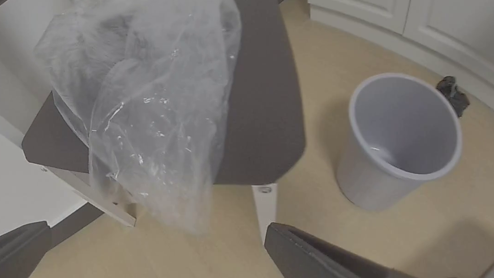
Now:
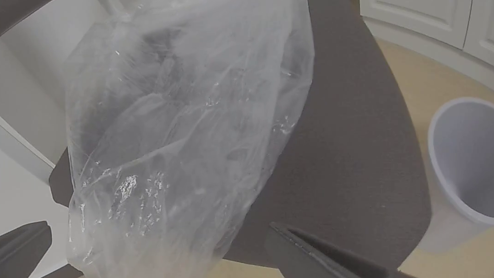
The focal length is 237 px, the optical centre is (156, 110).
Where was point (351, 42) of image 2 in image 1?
[265, 25]
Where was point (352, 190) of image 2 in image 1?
[245, 127]
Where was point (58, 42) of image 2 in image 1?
[25, 29]
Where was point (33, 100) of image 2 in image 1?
[4, 83]
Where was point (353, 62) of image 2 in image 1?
[263, 40]
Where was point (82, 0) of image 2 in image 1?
out of view
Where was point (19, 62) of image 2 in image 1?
out of view
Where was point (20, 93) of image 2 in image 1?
out of view
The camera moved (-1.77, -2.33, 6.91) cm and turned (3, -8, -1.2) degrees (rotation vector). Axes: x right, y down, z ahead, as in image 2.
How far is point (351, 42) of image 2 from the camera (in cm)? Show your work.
Match in image 1: (265, 25)
Lens distortion: too large to triangulate
Depth ≈ 19.3 cm
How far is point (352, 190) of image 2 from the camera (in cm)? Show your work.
Match in image 1: (245, 127)
Lens distortion: too large to triangulate
Depth ≈ 11.6 cm
